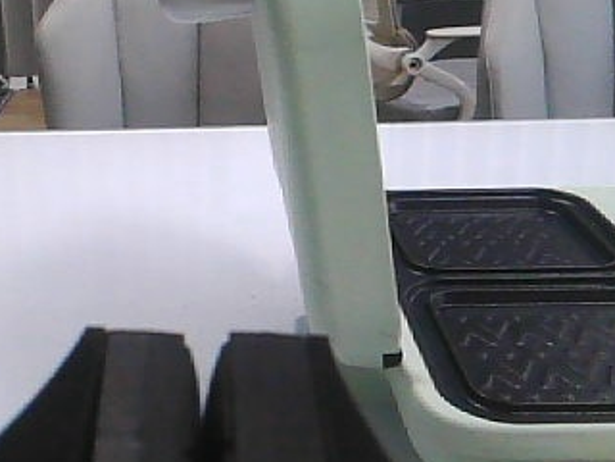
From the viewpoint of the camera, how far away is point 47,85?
1.379 m

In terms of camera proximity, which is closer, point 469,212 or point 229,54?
point 469,212

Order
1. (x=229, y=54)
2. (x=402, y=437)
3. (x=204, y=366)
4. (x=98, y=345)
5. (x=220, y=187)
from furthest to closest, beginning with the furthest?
(x=229, y=54)
(x=220, y=187)
(x=204, y=366)
(x=402, y=437)
(x=98, y=345)

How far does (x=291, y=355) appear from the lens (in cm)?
10.9

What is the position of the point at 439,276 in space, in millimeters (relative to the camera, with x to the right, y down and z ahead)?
(67, 23, 496)

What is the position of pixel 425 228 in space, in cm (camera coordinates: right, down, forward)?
(6.9, -0.2, 56.4)

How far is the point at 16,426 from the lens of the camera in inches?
3.62

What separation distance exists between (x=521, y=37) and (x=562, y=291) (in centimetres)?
93.0

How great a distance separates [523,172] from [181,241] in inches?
12.60

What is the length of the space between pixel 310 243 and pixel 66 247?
36.9 cm

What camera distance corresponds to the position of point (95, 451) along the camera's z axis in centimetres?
9.0

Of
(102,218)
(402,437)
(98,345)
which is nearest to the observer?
(98,345)

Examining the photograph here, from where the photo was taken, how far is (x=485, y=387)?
15.82 inches

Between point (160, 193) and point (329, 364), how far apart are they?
66.9 centimetres

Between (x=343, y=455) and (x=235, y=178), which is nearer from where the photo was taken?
(x=343, y=455)

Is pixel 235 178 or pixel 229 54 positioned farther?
pixel 229 54

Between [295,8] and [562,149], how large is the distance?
638 millimetres

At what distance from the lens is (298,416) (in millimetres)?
97

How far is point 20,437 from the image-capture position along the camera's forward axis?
0.090m

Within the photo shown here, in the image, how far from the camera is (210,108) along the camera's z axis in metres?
1.507

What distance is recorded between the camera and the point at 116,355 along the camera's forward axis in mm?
107

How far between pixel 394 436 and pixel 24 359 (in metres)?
0.209

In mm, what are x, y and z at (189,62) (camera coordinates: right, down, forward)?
(-189, -270, 1489)
